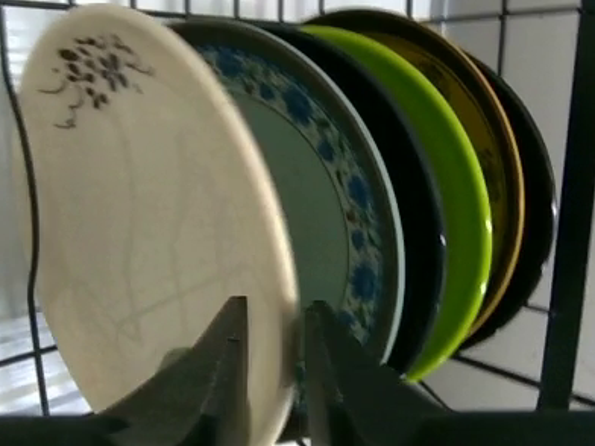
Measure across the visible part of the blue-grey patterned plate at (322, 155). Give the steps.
Real span ≈ 10.6 cm
Edge pixels: (246, 25), (393, 342)
Span in the image = √((393 − 246)² + (342 − 25)²) = 349 px
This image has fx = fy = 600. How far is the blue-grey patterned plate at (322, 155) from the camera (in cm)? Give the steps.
Distance from the camera = focal length × real span ÷ span in the image = 600 × 10.6 ÷ 349 = 18.2 cm
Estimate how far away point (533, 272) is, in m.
0.231
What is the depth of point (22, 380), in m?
0.249
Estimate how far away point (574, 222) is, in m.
0.258
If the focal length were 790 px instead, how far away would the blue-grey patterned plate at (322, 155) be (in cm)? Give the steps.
Distance from the camera = focal length × real span ÷ span in the image = 790 × 10.6 ÷ 349 = 24.0 cm
